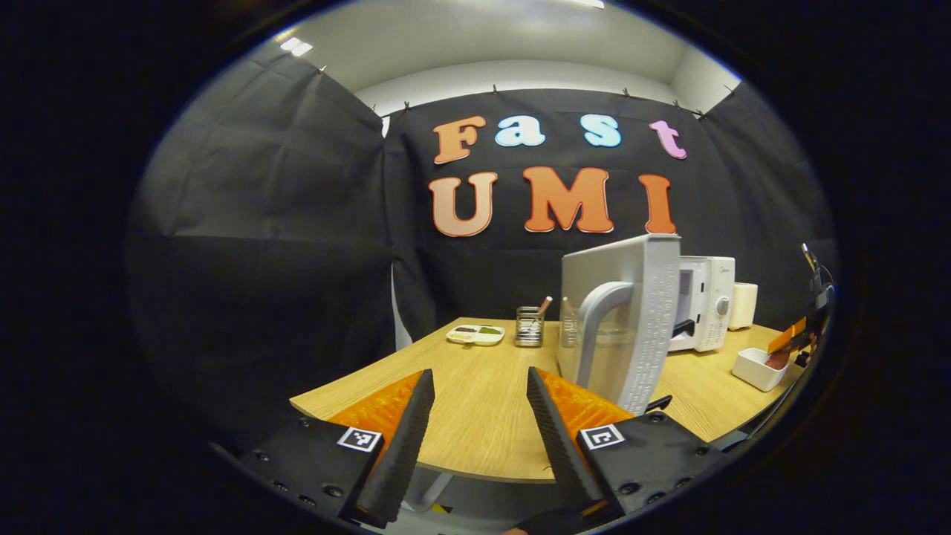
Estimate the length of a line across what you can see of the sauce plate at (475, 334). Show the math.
Physical size: about 17.0 cm
Edge pixels: (446, 335), (504, 335)
Size in pixels = 504 - 446 = 58 px
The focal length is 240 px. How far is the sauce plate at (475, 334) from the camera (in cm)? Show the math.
Distance = focal length * physical size / size in pixels = 240 * 17.0 / 58 = 70.3 cm
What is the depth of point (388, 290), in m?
1.05
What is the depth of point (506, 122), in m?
0.94
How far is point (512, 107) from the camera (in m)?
0.95
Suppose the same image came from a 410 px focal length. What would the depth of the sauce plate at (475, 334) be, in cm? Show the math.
Distance = focal length * physical size / size in pixels = 410 * 17.0 / 58 = 120.2 cm
